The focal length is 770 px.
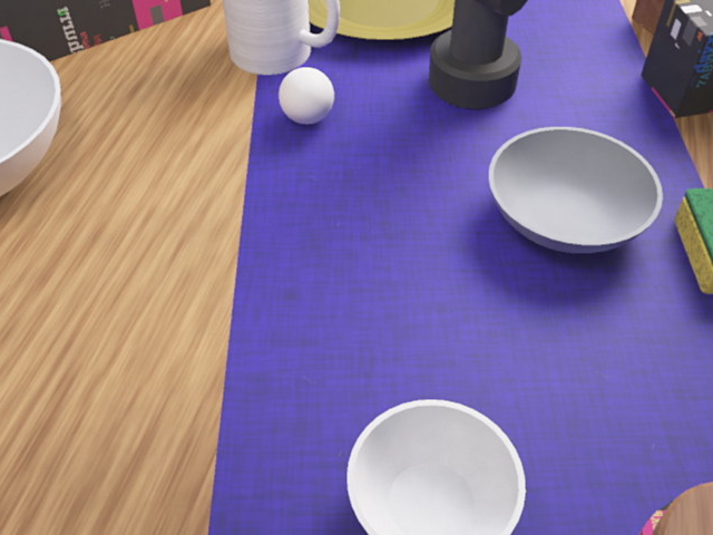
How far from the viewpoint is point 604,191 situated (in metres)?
0.556

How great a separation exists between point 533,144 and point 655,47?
0.161 meters

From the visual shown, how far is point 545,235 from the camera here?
1.611 feet

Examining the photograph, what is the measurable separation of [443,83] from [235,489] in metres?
0.361

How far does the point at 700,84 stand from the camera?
59.8 centimetres

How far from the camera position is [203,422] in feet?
1.453

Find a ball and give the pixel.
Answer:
[306, 96]

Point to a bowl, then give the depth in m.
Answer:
[435,473], 0.418 m

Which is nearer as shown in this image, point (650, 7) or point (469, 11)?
point (469, 11)

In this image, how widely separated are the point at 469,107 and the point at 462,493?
32.9cm

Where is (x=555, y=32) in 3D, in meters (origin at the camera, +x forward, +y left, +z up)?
(0.701, -0.181, 0.214)

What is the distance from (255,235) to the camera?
0.538m

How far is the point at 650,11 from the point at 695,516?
534 millimetres

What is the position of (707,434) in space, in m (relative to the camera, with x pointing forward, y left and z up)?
(0.437, -0.200, -0.095)

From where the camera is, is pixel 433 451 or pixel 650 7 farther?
pixel 650 7

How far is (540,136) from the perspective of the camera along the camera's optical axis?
0.561 metres

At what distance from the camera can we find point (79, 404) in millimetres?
451

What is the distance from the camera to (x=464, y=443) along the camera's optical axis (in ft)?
1.367
